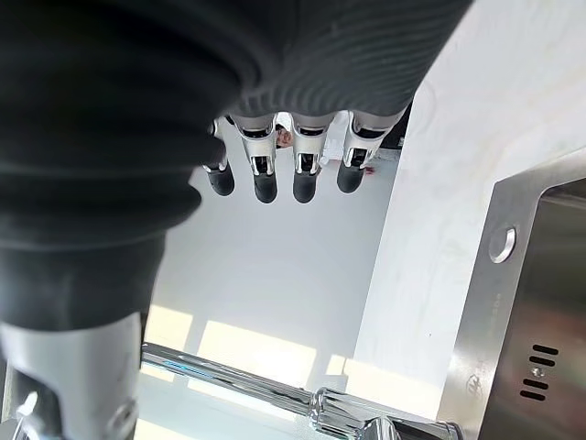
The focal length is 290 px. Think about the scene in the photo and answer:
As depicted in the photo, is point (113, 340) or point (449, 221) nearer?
point (113, 340)

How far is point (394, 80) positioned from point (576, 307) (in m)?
0.307

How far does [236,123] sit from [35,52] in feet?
0.249

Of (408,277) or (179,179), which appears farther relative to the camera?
(408,277)

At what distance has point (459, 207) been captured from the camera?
458mm

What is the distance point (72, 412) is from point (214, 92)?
0.078 metres

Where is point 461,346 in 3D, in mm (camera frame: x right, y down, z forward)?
(203, 125, 323)

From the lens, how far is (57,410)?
2.49 inches

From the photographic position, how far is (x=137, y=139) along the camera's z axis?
53 mm

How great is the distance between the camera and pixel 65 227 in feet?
0.172

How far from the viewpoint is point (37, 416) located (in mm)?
62

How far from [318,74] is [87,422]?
100mm

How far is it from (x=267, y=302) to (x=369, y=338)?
1.895 feet

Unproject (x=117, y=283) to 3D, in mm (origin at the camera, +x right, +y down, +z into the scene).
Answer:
(-34, 10, 61)

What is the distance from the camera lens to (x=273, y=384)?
31.6 cm

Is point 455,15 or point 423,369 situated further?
point 423,369

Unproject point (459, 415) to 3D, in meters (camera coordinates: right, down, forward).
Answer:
(0.181, 0.182, 0.291)

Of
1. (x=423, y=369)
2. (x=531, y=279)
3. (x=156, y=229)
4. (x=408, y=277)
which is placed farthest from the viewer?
(x=408, y=277)

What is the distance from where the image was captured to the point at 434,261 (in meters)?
0.499

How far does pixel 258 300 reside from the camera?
1.353 meters

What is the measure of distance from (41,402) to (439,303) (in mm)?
479

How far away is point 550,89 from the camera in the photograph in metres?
0.295

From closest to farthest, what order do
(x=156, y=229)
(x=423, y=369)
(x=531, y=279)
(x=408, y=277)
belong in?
(x=156, y=229) → (x=531, y=279) → (x=423, y=369) → (x=408, y=277)
